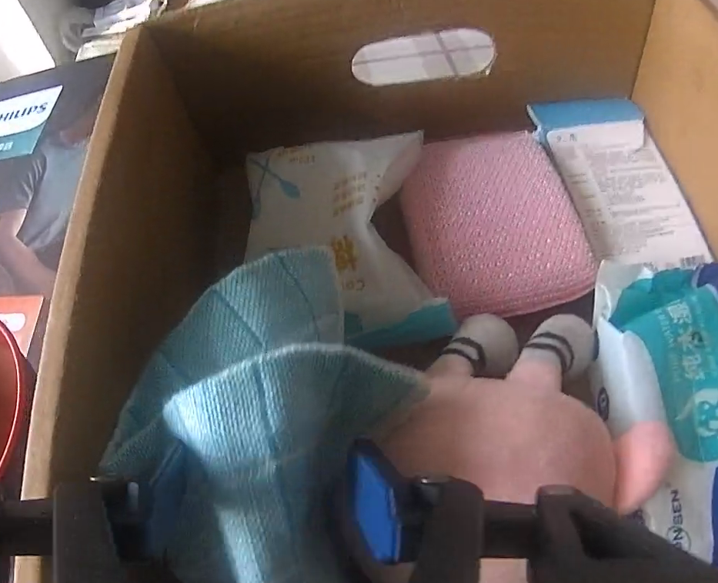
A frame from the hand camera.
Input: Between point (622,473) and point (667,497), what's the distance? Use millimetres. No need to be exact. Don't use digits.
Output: Twenty-five millimetres
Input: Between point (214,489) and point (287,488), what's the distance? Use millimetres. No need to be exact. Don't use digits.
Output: Eighteen millimetres
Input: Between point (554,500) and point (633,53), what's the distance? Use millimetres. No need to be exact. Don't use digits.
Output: Two hundred eighty-four millimetres
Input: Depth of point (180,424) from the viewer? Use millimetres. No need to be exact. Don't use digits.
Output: One hundred thirty-one millimetres
